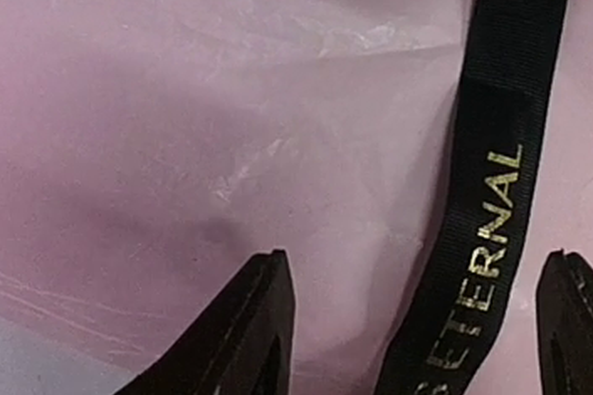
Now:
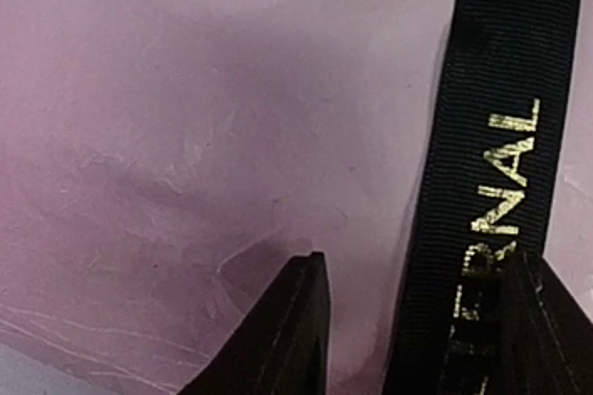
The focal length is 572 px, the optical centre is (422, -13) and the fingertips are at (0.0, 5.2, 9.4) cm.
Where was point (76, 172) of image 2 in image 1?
[132, 177]
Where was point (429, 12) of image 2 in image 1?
[438, 79]
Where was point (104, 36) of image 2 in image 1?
[169, 66]
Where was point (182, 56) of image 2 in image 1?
[237, 91]
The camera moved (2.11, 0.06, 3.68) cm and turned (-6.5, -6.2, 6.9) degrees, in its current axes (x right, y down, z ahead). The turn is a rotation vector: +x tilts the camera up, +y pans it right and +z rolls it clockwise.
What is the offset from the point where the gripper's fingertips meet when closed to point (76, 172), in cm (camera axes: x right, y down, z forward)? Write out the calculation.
Same point in image 1: (132, 177)
Lens distortion: too large to triangulate
Estimated depth ≈ 10.6 cm
Right of the camera ≈ -7.6 cm
Down from the camera ≈ 4.1 cm
Offset = (right, down, depth) − fingertips = (-7.6, 4.1, 10.6) − (0.0, 5.2, 9.4) = (-7.6, -1.1, 1.2) cm
Would the fingertips close on that exact spot? no
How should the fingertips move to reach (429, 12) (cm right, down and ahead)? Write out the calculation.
Same point in image 1: (438, 79)
Lens distortion: small
With the camera's turn undone = (438, 79) rotated by (6.5, 6.2, -6.9) degrees = (507, 8)
Parallax in x = 507 − 429 = 78 px
Pixels from centre = 507 − 422 = 85 px
Depth = (focal length × move right − pixels from centre × move ahead) / parallax = (572 × 2.11 − 85 × 3.68) / 78 = (1206.92 − 312.8) / 78 = 894.12 / 78 = 11.5 cm
Right of the camera = (x − centre x) × depth / focal length = (429 − 422) × 11.5 / 572 = 0.1 cm
Down from the camera = (y − centre y) × depth / focal length = (12 − (-13)) × 11.5 / 572 = 0.5 cm
Offset = (right, down, depth) − fingertips = (0.1, 0.5, 11.5) − (0.0, 5.2, 9.4) = (0.1, -4.7, 2.1) cm
Would the fingertips close on that exact spot? no
